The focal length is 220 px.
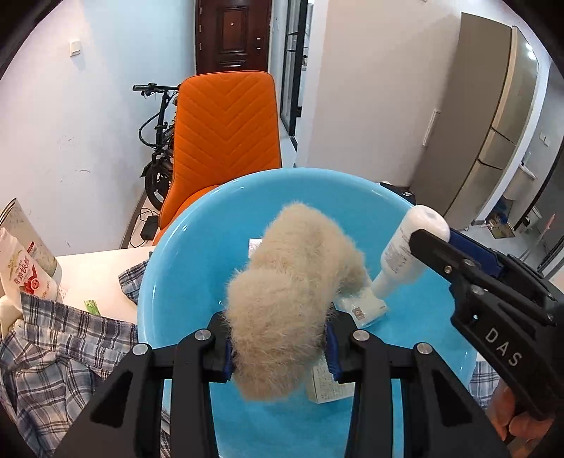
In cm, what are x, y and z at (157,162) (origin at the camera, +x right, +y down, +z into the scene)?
(-78.7, -47.3, 115.0)

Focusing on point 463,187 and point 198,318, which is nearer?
point 198,318

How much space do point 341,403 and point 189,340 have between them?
0.651 feet

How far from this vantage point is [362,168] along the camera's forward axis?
146.2 cm

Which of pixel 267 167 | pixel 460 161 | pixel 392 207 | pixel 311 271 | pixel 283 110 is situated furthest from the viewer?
pixel 283 110

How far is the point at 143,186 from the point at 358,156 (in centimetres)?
164.4

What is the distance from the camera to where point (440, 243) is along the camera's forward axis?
101mm

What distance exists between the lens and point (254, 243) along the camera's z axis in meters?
0.21

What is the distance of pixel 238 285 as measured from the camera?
8.7cm

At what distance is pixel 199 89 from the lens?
0.58m

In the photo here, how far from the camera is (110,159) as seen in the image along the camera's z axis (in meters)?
0.93

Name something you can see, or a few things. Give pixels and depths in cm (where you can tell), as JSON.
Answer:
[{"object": "milk bottle", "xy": [26, 271]}, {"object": "beige furry toy", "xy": [293, 289], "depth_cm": 8.6}, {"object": "plaid shirt", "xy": [53, 349]}, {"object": "basin", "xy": [183, 282], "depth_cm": 17.2}]

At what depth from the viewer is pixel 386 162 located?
143.7 cm

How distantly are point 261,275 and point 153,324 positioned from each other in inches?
3.83

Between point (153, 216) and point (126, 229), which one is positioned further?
point (153, 216)

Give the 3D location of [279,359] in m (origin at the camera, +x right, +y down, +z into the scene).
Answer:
(-0.001, 0.045, 0.072)

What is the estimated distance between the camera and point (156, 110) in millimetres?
1466

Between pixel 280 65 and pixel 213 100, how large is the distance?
7.857 ft
